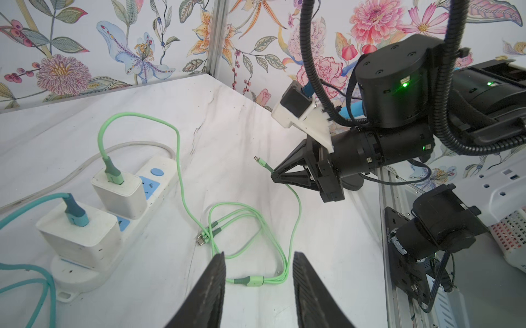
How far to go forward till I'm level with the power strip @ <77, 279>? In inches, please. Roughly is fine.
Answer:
2
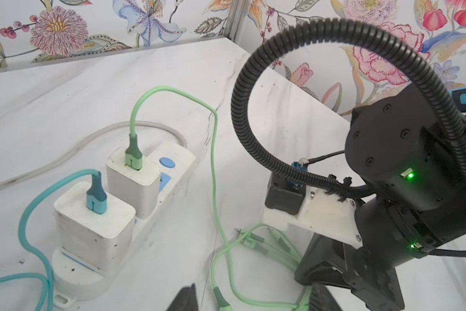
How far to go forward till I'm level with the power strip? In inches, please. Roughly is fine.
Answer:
4
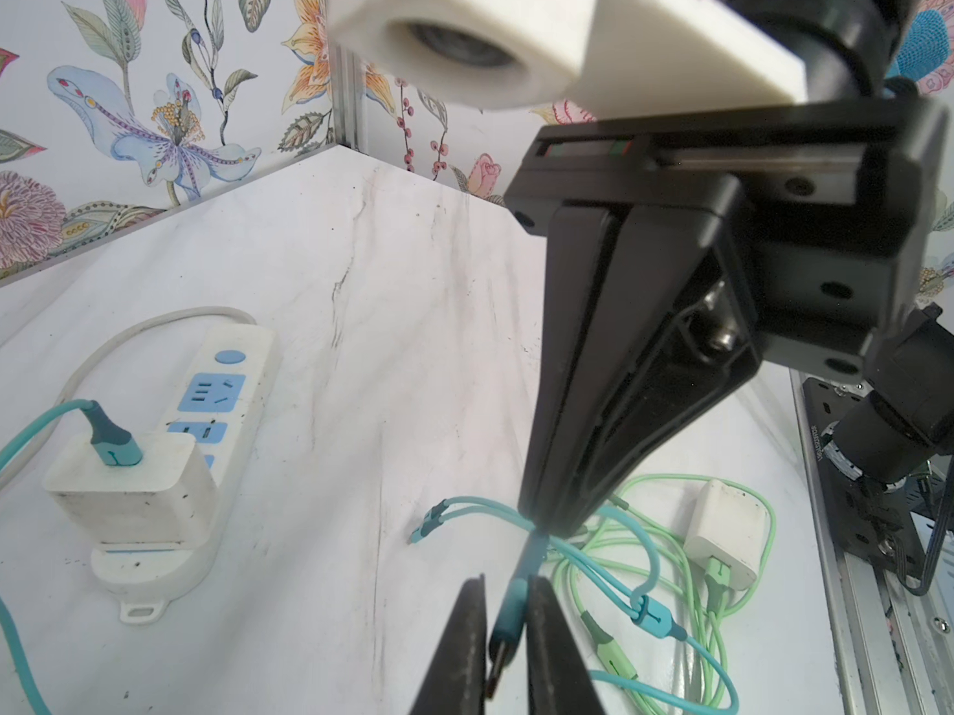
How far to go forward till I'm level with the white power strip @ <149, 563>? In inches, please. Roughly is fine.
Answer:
4
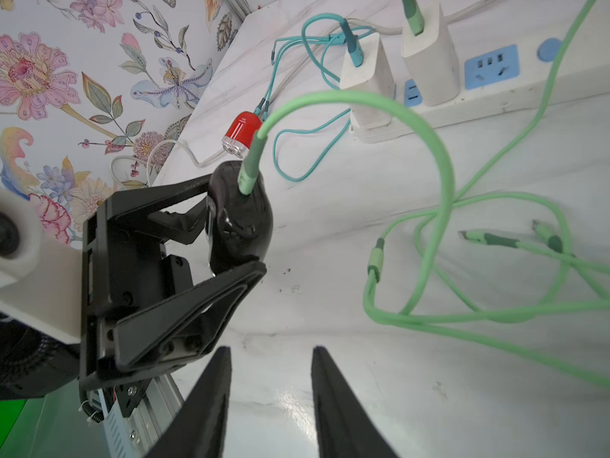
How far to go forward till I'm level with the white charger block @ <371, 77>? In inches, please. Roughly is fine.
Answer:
7
